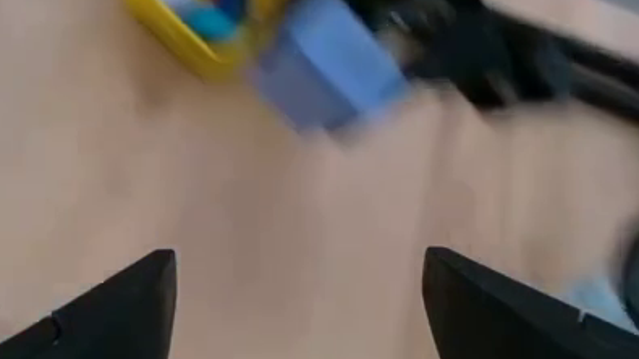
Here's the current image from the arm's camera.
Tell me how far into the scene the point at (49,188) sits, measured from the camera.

37.1 cm

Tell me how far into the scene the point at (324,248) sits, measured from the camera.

41.6 cm

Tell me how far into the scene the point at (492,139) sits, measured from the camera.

52.7 cm

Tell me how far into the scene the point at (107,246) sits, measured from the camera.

36.4 cm

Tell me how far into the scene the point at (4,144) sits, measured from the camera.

37.7 cm

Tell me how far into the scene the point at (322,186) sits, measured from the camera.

44.4 cm

